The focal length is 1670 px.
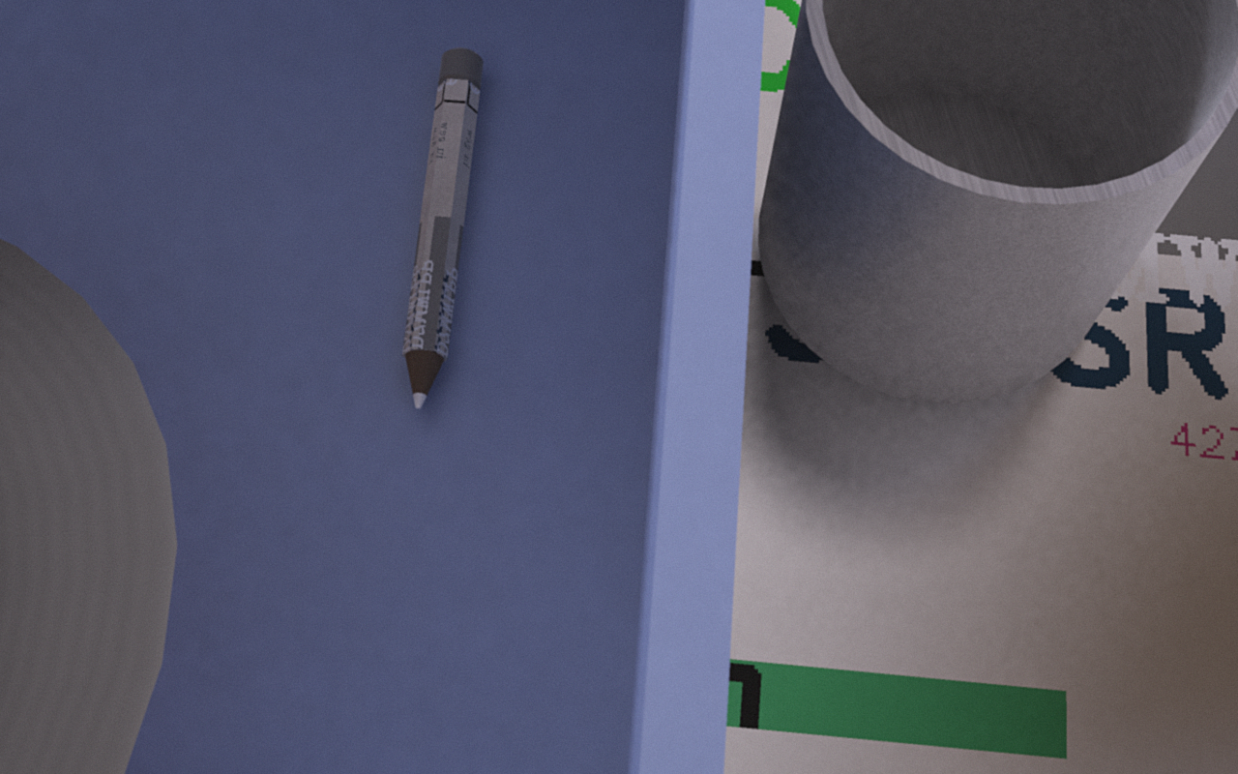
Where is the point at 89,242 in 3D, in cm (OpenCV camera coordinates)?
(-11.9, -3.2, 37.6)

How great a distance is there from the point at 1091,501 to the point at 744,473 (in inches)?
2.95

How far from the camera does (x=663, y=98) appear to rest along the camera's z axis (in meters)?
0.39

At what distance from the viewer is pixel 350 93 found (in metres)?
0.39

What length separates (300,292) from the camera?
0.37m

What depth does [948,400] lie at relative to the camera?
0.37m

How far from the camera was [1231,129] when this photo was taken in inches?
15.57

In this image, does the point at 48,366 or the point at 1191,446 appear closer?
the point at 48,366

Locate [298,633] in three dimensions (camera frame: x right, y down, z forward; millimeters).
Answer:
(-66, 50, 343)

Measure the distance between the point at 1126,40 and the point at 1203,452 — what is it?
0.09 meters

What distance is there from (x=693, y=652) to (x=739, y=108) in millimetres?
66

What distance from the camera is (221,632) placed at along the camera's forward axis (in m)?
0.34

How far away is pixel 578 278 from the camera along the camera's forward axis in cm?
37.5

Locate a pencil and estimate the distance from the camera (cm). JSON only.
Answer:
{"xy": [442, 219], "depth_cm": 36.9}

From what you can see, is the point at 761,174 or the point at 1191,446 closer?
the point at 1191,446

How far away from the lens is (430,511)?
0.35 m

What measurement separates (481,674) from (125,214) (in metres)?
0.13

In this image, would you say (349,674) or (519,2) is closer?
(349,674)
